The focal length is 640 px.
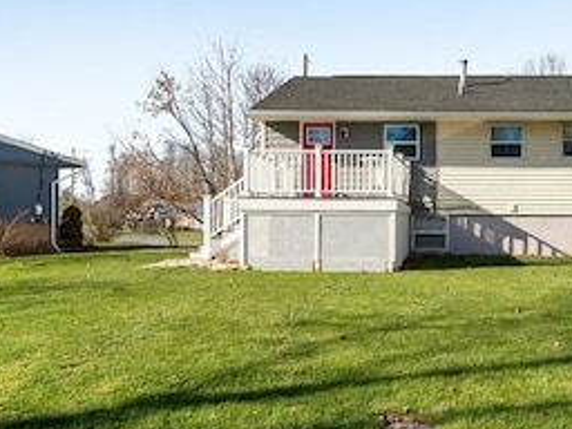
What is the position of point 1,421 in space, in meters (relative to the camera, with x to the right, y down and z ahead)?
(-1.91, 1.47, 5.08)

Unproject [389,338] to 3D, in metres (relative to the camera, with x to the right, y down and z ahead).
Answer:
(1.14, 1.35, 6.81)

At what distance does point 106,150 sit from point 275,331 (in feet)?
110

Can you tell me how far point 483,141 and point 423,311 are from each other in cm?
878

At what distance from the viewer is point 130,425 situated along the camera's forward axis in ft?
15.6

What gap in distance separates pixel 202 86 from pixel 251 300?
25045 millimetres

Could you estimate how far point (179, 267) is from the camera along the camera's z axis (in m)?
14.6

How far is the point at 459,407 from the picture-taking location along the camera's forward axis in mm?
4594

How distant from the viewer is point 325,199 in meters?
13.3

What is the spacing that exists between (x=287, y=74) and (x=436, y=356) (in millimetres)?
32489

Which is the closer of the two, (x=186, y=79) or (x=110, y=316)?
(x=110, y=316)

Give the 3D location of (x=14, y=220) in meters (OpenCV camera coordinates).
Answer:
(-7.94, 0.23, 22.36)

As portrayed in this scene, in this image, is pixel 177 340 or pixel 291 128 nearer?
pixel 177 340

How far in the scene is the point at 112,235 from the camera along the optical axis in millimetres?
29744

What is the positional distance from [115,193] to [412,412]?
101 feet

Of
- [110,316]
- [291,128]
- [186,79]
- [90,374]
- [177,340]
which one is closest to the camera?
[90,374]

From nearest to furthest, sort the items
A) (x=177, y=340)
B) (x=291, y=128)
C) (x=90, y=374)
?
(x=90, y=374) → (x=177, y=340) → (x=291, y=128)

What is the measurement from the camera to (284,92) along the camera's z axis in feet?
58.9

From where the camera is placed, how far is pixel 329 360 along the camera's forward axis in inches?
238

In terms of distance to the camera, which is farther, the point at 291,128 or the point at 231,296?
the point at 291,128

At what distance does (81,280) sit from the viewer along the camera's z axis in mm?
12726

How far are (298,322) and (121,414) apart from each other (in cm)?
314

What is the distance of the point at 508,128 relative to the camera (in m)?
15.6
